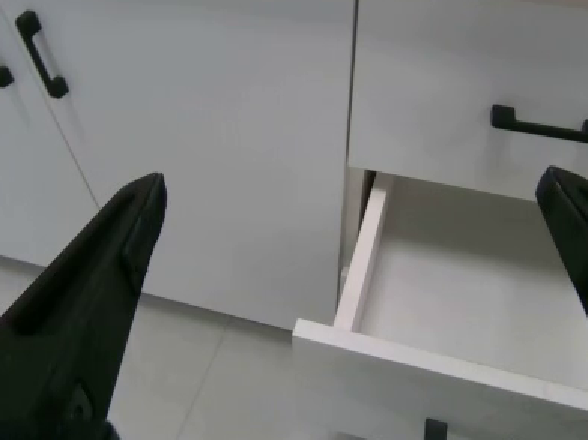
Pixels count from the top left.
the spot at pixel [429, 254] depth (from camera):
27.2 inches.
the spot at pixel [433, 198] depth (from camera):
29.6 inches.
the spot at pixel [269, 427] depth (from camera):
34.9 inches.
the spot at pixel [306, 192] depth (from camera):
24.2 inches.
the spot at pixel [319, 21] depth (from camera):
17.5 inches.
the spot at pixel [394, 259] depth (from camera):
27.1 inches.
